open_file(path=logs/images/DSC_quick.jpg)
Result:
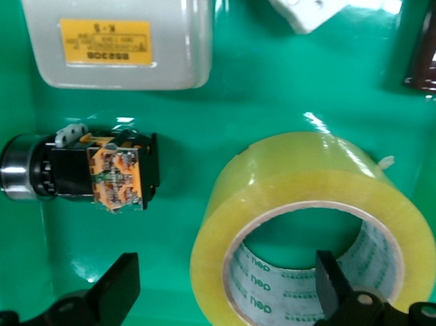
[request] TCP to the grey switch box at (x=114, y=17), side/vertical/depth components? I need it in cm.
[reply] left 3.3 cm / up 10.9 cm / back 5.8 cm
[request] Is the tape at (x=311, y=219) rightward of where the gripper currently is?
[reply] yes
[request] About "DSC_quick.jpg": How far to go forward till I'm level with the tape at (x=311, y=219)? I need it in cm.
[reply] 1.7 cm
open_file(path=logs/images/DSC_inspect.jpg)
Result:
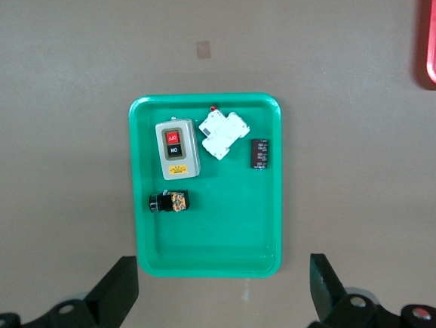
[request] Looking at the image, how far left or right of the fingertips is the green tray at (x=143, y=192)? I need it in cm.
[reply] left 17.0 cm
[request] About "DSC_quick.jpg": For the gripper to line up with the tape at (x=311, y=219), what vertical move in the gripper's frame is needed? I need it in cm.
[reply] up 1.6 cm
